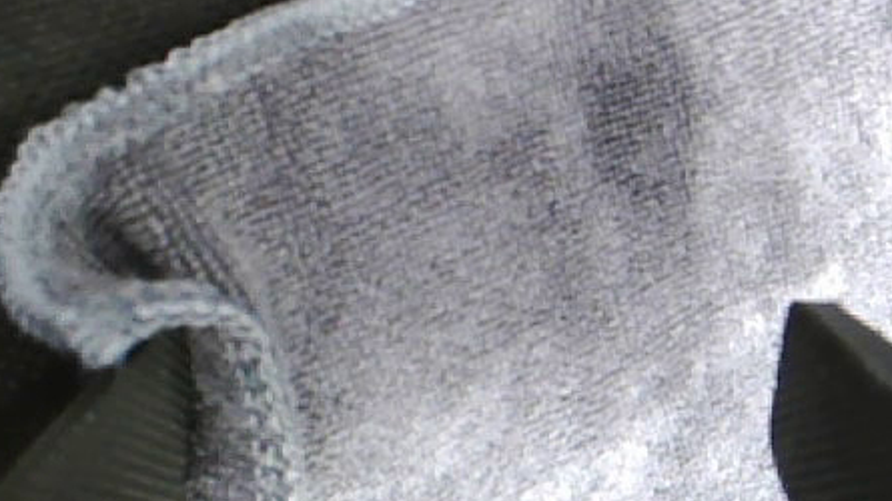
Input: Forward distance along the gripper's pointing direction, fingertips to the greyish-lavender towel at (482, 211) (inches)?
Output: approximately 0.6in
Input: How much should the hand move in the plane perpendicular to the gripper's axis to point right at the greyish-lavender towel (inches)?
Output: 0.0in right, 0.6in up
